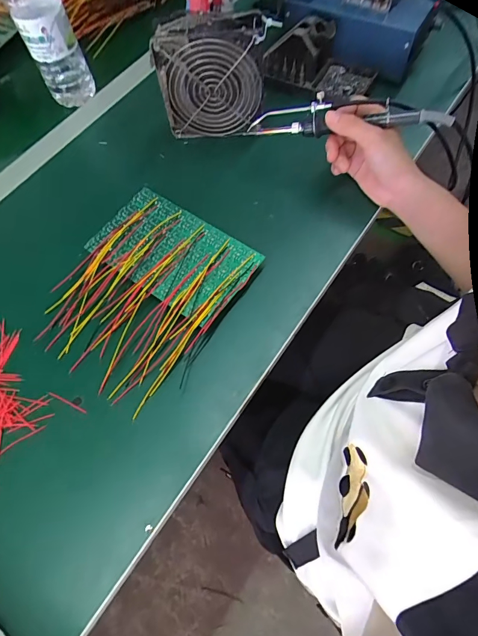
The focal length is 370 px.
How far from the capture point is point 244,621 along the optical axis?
87.4 centimetres

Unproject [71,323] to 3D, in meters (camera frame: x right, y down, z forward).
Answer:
(-0.173, 0.005, 0.387)

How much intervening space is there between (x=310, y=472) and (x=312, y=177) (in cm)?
34.0

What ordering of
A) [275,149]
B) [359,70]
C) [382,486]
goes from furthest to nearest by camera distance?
[359,70]
[275,149]
[382,486]

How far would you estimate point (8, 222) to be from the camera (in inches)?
19.76

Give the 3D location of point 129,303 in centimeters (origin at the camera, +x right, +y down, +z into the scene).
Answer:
(-11.3, -1.5, 38.5)

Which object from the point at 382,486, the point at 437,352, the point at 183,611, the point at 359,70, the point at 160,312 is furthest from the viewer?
the point at 183,611

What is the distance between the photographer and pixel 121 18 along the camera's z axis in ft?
2.024

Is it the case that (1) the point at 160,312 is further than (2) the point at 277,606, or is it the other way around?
(2) the point at 277,606

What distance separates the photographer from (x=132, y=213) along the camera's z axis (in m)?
0.426

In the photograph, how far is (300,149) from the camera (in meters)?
0.426

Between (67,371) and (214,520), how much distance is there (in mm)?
791

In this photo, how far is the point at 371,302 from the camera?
1070mm

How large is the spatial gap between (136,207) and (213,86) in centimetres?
16.5

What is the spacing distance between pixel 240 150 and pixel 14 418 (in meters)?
0.384

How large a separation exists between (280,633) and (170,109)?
1.098 metres

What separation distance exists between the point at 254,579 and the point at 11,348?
34.22 inches

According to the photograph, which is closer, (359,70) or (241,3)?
(359,70)

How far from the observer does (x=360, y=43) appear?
0.492 meters

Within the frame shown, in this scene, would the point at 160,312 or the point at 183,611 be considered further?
the point at 183,611

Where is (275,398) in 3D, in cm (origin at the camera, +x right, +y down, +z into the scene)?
(4.8, 10.7, 49.3)

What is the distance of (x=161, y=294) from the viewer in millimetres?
383

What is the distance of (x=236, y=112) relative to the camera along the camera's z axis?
0.461 m
